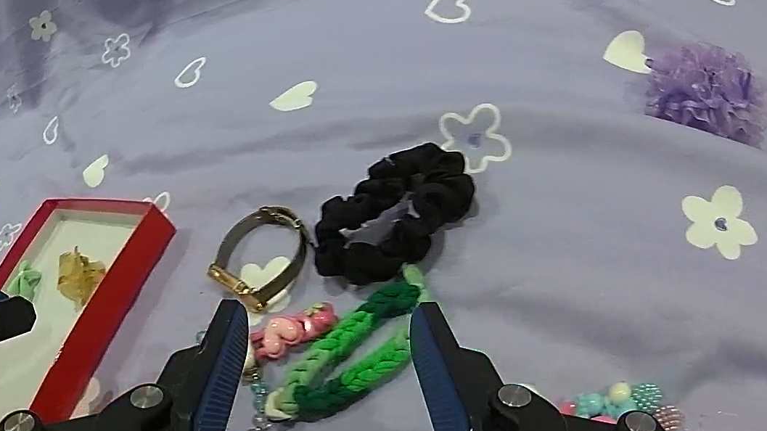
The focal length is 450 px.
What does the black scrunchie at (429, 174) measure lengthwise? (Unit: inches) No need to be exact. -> about 4 inches
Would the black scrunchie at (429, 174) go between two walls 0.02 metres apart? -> no
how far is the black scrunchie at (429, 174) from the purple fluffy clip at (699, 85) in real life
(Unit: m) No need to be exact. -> about 0.16 metres
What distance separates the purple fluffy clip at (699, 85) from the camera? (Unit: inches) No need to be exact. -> about 7 inches
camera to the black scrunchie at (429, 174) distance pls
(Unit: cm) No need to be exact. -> about 22 centimetres
